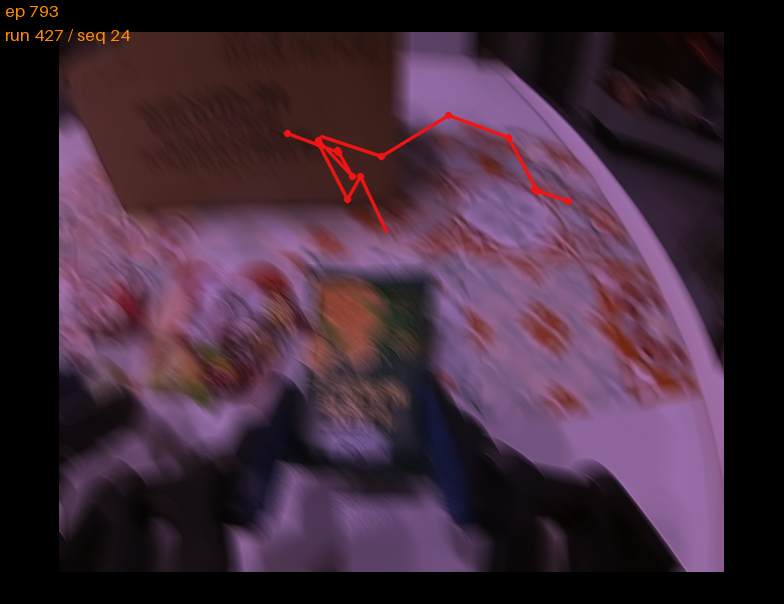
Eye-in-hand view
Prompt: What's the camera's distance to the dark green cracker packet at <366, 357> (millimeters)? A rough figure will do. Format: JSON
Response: {"answer_mm": 120}

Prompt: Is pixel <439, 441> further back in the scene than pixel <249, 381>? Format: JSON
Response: {"answer": false}

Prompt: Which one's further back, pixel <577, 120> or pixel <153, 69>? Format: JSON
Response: {"answer": "pixel <577, 120>"}

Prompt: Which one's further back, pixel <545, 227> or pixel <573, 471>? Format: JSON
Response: {"answer": "pixel <545, 227>"}

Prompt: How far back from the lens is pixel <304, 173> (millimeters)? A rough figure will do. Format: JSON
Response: {"answer_mm": 208}

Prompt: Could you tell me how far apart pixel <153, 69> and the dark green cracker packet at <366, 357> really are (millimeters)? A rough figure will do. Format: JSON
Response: {"answer_mm": 201}

